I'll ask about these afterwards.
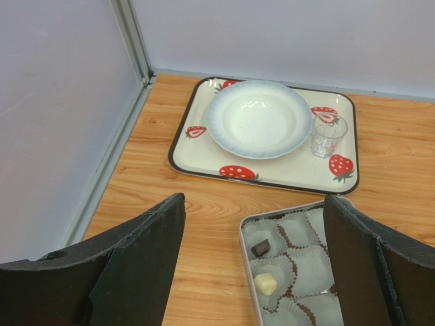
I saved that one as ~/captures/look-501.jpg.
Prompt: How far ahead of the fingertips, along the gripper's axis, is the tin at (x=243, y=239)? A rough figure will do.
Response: 0.11 m

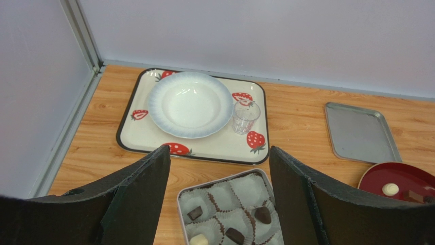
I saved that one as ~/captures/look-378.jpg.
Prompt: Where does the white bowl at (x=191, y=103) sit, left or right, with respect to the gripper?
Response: left

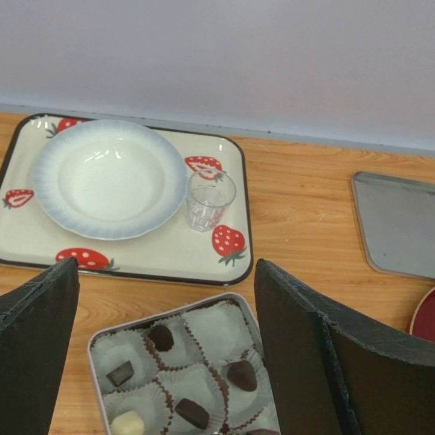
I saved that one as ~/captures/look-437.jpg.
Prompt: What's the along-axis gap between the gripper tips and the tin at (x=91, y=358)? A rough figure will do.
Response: 0.07 m

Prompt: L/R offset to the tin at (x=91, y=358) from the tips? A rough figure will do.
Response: left by 0.08 m

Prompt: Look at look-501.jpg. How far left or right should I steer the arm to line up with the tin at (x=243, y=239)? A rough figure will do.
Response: left by 0.02 m

